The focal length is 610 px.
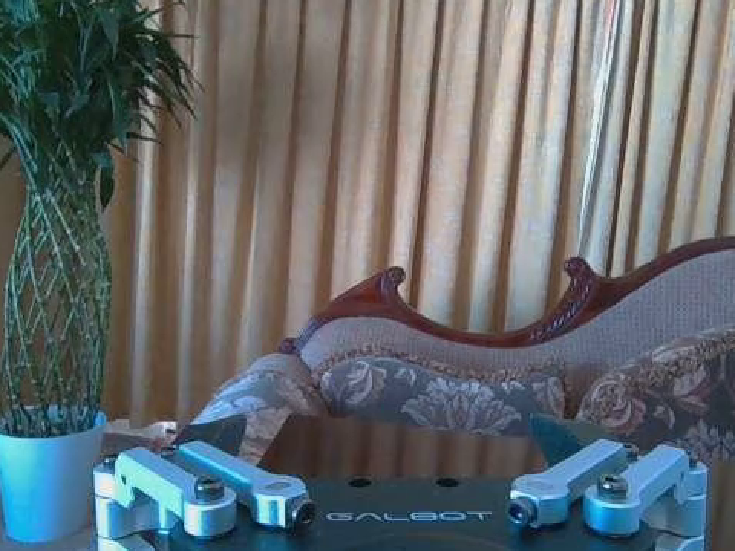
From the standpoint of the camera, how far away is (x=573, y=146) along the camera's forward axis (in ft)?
7.650

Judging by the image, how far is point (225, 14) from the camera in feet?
7.777

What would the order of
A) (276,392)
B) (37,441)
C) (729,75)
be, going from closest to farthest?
(276,392)
(37,441)
(729,75)

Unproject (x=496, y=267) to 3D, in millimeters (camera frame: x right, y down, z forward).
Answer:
(511, -32, 2400)

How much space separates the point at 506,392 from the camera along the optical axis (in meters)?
1.657

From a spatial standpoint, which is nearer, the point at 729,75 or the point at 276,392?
the point at 276,392

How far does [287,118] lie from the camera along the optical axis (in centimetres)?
240.4

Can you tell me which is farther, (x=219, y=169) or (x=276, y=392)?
(x=219, y=169)

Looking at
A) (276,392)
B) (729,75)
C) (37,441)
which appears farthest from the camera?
(729,75)

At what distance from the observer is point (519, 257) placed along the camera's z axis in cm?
238.9

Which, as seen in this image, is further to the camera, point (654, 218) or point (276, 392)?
point (654, 218)

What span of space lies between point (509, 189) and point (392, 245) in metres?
0.505

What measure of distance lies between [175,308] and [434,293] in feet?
3.508

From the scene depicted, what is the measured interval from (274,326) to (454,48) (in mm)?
1318

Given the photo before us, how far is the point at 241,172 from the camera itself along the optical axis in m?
2.436

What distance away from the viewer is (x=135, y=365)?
249.4 centimetres

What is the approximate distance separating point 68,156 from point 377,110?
1.147 m

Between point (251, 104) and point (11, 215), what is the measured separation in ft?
3.619

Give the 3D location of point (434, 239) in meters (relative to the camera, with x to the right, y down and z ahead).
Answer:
(0.263, -0.142, 2.404)

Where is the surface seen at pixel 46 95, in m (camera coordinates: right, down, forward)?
(-0.888, -0.498, 1.656)

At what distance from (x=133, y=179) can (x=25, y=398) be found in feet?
3.239

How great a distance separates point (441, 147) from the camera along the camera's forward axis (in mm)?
2369

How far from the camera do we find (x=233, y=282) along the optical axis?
98.34 inches
